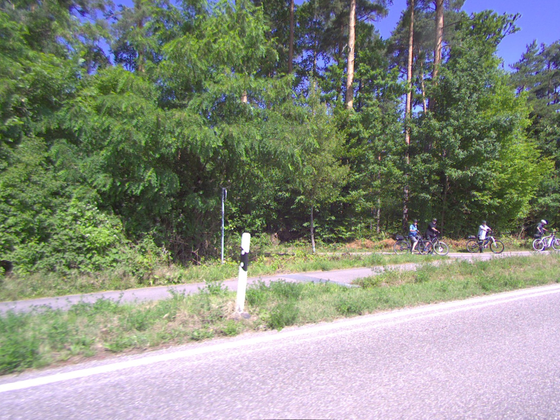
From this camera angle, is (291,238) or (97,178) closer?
(97,178)

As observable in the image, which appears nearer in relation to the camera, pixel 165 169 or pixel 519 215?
pixel 165 169

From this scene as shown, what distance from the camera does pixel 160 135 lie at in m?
8.49

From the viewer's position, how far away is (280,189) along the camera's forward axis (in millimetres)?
19059

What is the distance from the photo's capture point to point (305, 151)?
13.4 m

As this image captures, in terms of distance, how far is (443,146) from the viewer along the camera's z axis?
18.5 metres

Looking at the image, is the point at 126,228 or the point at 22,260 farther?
the point at 126,228

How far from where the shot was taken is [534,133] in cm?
2421

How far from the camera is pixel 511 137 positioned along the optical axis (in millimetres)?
18497

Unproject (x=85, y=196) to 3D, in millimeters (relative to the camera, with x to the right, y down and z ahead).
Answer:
(-5006, -329, 9186)

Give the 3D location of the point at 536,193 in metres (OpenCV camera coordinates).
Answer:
(17.66, -1.07, 22.82)

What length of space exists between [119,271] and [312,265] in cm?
558

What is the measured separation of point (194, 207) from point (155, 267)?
3.12 m

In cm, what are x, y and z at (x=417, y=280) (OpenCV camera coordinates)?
(291, 143, 713)

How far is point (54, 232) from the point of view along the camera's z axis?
8267 millimetres

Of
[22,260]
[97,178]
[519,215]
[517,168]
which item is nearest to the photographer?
[22,260]

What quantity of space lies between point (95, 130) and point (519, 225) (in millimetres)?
25559

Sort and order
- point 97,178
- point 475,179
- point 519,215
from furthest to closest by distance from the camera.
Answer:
point 519,215, point 475,179, point 97,178

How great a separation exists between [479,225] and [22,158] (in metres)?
19.4

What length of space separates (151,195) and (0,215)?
3.25 metres

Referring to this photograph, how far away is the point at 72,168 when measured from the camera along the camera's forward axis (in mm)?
9599

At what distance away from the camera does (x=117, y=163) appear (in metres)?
10.5

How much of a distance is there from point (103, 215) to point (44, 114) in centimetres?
313
